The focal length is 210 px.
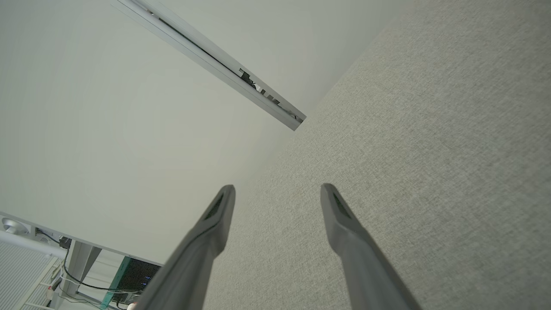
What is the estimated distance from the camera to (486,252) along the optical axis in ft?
0.372

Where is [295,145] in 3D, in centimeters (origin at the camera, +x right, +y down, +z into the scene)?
(3.8, -4.8, 38.3)

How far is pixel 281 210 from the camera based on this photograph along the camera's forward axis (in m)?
0.301

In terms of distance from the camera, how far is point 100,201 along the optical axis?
0.838 metres

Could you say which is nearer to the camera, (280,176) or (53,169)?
(280,176)

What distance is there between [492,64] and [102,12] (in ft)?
2.527

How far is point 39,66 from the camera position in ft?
1.847

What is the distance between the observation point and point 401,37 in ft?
0.926

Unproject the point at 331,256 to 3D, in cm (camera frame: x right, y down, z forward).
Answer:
(5.2, 7.8, 19.4)

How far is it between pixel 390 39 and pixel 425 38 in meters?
0.079

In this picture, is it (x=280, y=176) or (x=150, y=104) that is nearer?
(x=280, y=176)

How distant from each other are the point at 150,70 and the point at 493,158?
74.2 centimetres

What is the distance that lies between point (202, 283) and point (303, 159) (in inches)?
10.66

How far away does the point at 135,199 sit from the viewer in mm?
852

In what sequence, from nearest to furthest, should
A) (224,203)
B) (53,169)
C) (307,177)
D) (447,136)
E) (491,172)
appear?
(224,203)
(491,172)
(447,136)
(307,177)
(53,169)

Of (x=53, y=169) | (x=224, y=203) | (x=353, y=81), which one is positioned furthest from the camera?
(x=53, y=169)

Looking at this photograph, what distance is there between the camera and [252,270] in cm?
28.6

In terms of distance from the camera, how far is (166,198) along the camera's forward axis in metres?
0.859

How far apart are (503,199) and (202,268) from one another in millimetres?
166

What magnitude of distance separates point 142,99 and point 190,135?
172 mm

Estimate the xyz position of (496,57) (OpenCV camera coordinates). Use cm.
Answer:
(17.6, -9.1, 15.8)

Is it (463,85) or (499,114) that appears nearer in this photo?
(499,114)

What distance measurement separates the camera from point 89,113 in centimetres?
65.1
